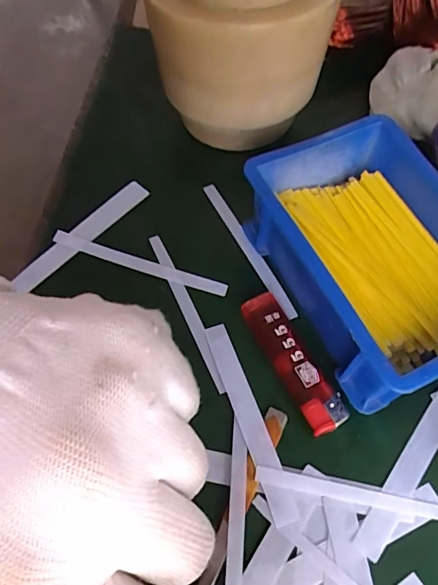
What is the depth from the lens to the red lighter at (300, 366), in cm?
25.2
